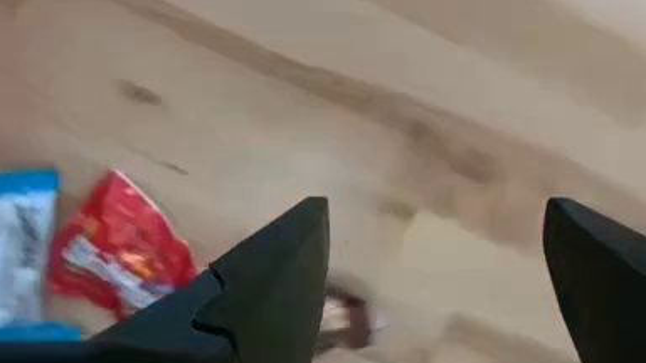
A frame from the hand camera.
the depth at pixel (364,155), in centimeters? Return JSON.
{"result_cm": 28.9}

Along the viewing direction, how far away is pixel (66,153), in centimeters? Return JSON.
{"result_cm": 29.6}

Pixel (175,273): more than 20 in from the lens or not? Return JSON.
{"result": false}

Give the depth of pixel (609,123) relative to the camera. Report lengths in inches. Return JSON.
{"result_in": 11.0}

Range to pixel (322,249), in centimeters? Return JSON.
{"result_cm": 10.0}

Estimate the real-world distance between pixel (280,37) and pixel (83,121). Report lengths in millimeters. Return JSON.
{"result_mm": 108}

